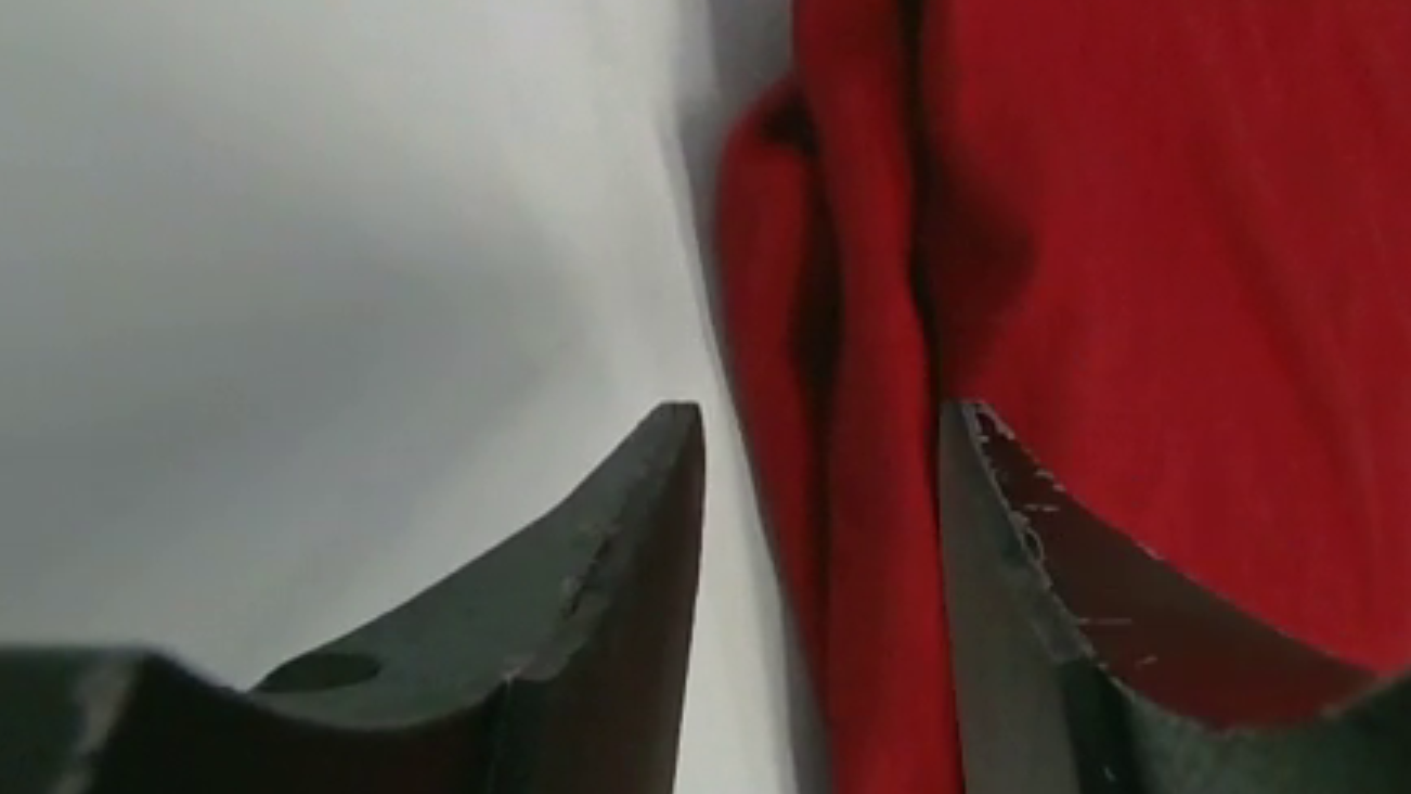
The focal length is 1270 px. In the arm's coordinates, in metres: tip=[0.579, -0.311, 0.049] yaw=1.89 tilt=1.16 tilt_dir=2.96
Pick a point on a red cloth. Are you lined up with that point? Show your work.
Red cloth: pixel (1113, 161)
Going straight down, the gripper lands at: (651, 425)
Error right in the image ≈ 0.072 m
Error up in the image ≈ 0.040 m
Image right, in the arm's axes = (cos(yaw), sin(yaw)) = (cos(1.89), sin(1.89)) = (-0.314, 0.949)
Image up, in the arm's axes = (-sin(yaw), cos(yaw)) = (-0.949, -0.314)
Move = error right × image right + error up × image up = 0.072 × (-0.314, 0.949) + 0.040 × (-0.949, -0.314) = (-0.061, 0.056) m
Goal = tip + move = (0.579, -0.311) + (-0.061, 0.056) = (0.518, -0.255) m
Distance to move = √((-0.061)² + 0.056²) = 0.083 m
Lined up (within 0.02 m)? 0.083 ≥ 0.02, so no
